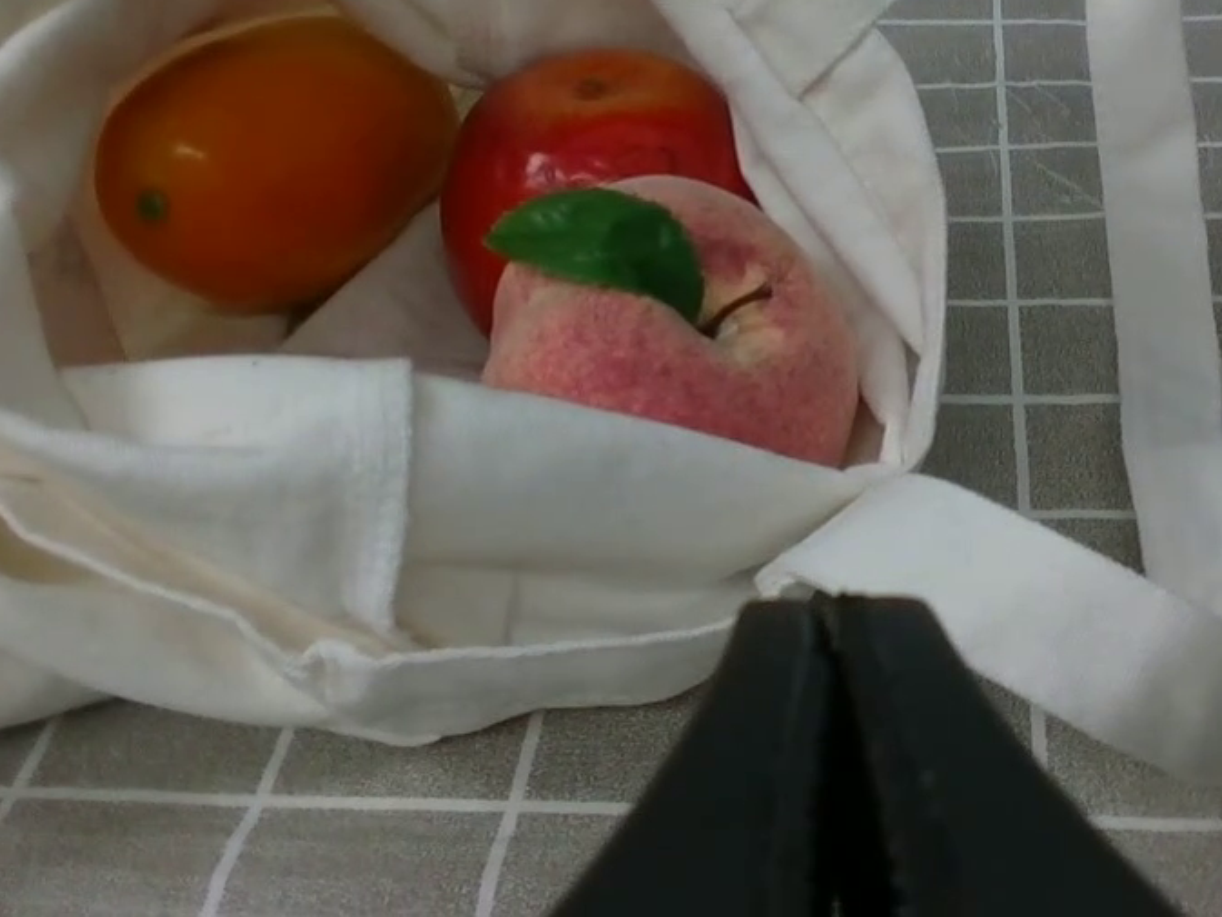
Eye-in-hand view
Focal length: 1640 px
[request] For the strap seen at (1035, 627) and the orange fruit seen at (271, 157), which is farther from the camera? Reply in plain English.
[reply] Of the strap seen at (1035, 627) and the orange fruit seen at (271, 157), the more remote from the camera is the orange fruit.
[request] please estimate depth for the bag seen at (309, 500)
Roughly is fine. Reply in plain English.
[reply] The camera is separated from the bag seen at (309, 500) by 0.25 metres.
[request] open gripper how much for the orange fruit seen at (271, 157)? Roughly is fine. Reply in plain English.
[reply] The orange fruit seen at (271, 157) is approximately 0.07 metres in width.
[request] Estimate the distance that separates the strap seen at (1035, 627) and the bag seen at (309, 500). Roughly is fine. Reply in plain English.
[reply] distance from the strap seen at (1035, 627) to the bag seen at (309, 500) is roughly 0.11 metres
